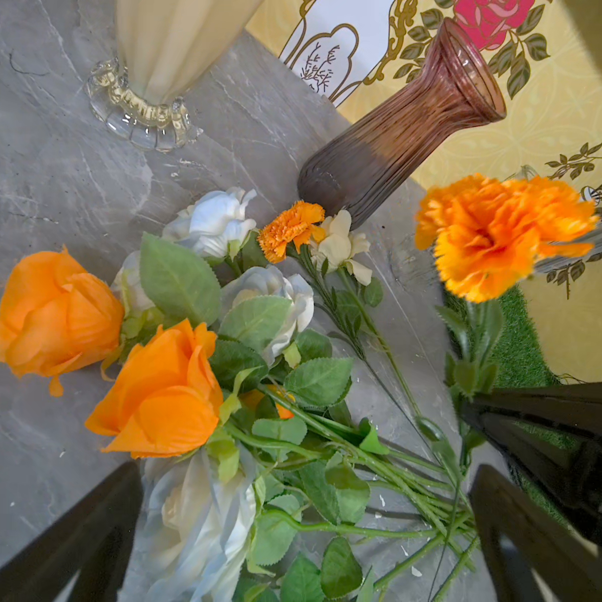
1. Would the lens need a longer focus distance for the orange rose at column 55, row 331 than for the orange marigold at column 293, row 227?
No.
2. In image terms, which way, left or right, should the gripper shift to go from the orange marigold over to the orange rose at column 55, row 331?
Left.
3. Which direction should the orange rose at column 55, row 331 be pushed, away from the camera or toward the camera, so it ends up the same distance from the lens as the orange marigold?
Away from the camera.
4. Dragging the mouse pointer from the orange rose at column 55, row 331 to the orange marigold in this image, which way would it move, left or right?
Right.
